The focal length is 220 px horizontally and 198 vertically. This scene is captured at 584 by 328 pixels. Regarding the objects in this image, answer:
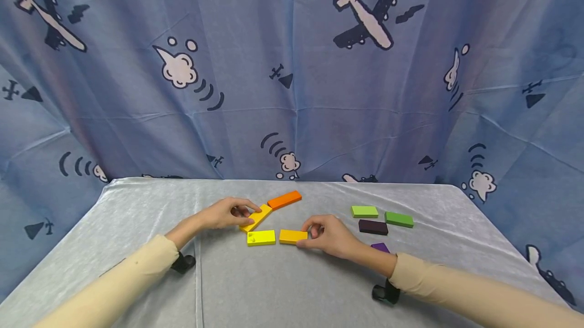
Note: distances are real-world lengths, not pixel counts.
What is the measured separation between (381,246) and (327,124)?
1.098 ft

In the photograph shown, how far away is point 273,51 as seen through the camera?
0.451 m

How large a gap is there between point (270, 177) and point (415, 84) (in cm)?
43.6

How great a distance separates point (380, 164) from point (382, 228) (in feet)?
0.672

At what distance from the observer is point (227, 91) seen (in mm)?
500

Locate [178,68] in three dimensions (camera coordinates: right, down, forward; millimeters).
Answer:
(-222, -228, 465)

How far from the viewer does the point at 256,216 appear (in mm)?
526

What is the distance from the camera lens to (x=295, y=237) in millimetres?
482

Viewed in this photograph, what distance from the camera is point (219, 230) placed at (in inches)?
19.79

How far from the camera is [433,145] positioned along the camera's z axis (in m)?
0.580

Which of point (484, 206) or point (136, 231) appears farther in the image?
point (484, 206)

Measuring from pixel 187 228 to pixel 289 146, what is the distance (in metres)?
0.328

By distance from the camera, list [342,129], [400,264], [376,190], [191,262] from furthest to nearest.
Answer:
[376,190], [342,129], [191,262], [400,264]

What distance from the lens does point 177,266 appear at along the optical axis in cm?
39.7

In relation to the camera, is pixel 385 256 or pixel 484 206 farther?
pixel 484 206

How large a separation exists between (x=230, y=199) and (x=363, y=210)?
0.325 m

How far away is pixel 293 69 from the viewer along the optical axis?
1.540 feet

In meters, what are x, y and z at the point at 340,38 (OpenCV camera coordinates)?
(0.117, -0.283, 0.443)

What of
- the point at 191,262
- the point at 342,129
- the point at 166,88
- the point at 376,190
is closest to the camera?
the point at 191,262

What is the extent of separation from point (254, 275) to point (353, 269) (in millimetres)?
198

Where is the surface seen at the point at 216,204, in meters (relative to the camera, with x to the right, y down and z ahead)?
(-0.144, 0.095, 0.473)

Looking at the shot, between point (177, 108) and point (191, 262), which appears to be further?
point (177, 108)

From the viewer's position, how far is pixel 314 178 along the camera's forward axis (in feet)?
2.096
